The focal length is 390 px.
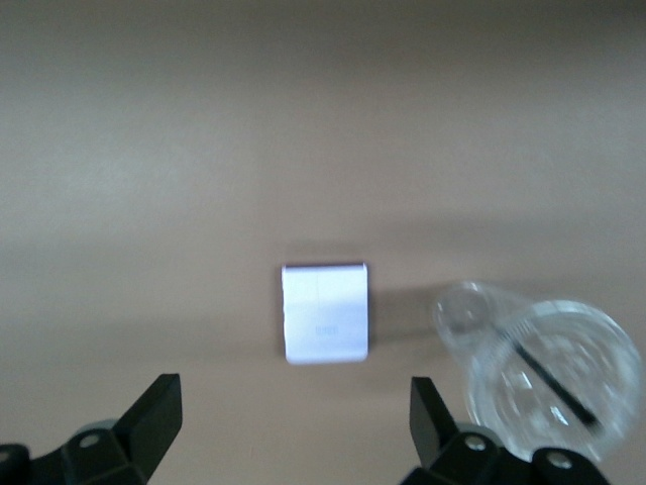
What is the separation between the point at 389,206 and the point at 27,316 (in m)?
0.346

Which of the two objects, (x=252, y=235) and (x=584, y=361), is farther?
(x=252, y=235)

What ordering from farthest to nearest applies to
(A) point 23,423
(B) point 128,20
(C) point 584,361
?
(A) point 23,423 → (B) point 128,20 → (C) point 584,361

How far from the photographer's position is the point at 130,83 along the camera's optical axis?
0.332 m

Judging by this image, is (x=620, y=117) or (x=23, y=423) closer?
(x=620, y=117)

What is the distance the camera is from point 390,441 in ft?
1.246

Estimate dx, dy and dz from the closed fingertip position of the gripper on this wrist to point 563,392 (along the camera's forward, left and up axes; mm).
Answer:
(42, -138, -19)

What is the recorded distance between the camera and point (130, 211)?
0.346 m

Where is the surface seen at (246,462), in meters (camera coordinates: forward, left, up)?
(0.379, 0.077, -0.213)

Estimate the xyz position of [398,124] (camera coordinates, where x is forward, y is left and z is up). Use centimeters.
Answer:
(34.1, -6.4, 10.4)

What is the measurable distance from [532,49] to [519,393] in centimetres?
28.7

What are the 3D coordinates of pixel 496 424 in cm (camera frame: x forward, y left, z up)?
(22.8, -10.1, -10.7)

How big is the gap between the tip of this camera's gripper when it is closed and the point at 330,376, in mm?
217

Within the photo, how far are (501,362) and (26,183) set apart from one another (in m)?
0.401

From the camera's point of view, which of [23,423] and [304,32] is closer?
[304,32]

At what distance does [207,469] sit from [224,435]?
0.131 feet

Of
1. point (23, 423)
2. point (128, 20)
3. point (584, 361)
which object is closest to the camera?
point (584, 361)

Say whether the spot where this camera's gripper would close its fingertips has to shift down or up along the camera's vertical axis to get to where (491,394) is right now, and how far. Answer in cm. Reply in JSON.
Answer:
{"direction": "down", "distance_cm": 2.8}

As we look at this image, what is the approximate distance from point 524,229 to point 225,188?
27.3cm

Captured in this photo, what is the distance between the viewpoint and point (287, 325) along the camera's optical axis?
14.02 inches

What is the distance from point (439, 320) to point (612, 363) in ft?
0.512

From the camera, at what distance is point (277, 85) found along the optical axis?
0.335m

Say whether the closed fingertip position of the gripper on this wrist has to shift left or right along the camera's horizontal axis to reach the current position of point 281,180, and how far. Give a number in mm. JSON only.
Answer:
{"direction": "left", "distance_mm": 28}

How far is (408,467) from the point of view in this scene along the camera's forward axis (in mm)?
384

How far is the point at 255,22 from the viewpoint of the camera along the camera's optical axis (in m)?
0.328

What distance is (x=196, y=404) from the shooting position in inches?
14.58

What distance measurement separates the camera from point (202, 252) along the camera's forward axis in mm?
352
